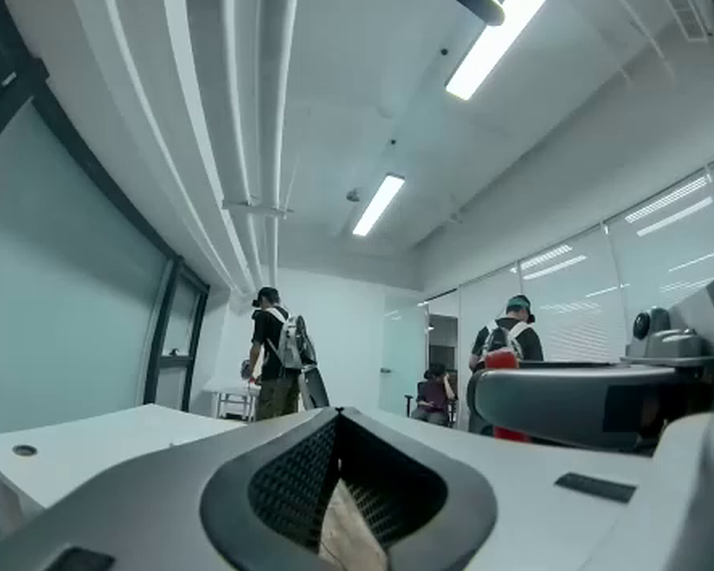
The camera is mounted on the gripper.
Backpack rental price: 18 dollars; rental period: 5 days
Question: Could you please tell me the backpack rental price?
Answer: 18 dollars

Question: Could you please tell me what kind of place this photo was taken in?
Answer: It looks like an indoor office or lab room with white walls and glass partitions.

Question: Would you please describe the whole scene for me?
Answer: The view is a wide, curved one of a bright room with strip lights and pipes on the ceiling. Two people wearing headgear and backpacks are standing, and another person is seated near a doorway in the background. Grey and black equipment fills the foreground, with white table surfaces around it.

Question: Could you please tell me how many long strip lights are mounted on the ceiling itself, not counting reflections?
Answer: Two lit strip lights can be seen on the ceiling.

Question: How much distance separates the camera from the person located at (273,362) in cm? Tell me briefly.
Answer: Somewhere near 178 cm.

